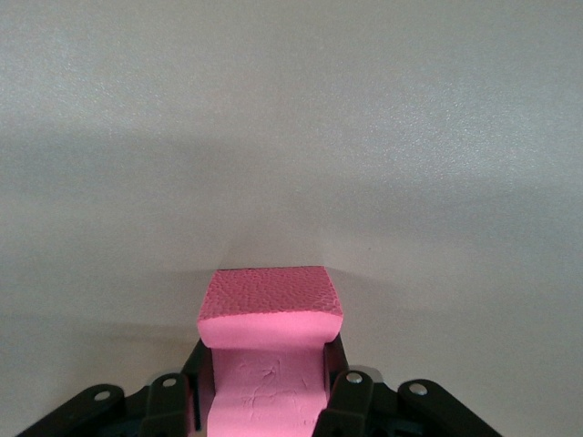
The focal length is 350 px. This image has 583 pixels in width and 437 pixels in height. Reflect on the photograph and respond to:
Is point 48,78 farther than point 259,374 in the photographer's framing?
Yes

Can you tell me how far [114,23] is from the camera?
0.547ft

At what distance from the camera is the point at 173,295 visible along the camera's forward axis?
0.644 feet

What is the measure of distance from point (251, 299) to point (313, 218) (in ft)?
0.197

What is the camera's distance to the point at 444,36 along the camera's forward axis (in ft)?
0.573

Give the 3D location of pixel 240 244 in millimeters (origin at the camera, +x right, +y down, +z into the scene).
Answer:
(-29, 13, 192)

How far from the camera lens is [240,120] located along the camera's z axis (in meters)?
0.178

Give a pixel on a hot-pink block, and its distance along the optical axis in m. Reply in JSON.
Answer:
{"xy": [269, 340], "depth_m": 0.141}

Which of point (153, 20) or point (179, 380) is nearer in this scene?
point (179, 380)

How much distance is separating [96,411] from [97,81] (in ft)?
0.487

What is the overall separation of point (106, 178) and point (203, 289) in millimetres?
78

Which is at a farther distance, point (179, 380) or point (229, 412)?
point (229, 412)

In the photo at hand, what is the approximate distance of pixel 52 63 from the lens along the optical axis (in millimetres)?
169

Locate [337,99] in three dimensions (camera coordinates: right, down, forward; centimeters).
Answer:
(2.2, -6.1, 17.9)

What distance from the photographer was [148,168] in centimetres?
18.1

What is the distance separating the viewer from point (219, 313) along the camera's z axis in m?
0.139

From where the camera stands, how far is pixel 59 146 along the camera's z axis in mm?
177

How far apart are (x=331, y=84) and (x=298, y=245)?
0.085 meters
